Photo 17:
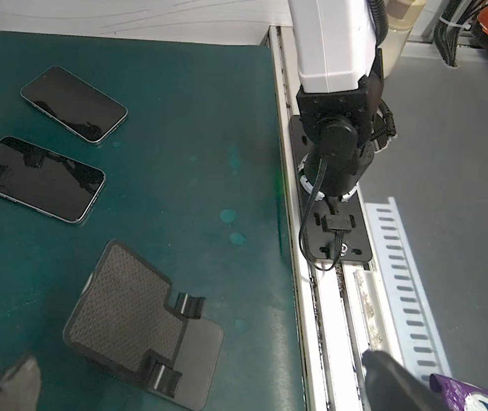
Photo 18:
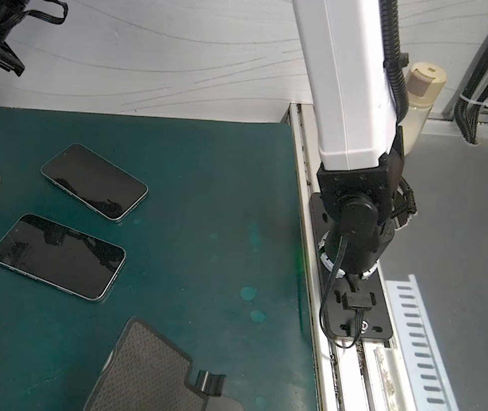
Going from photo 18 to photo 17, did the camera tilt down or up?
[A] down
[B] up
A

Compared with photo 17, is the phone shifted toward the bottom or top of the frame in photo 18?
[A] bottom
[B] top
A

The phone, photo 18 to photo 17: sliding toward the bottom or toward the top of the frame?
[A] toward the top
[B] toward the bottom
A

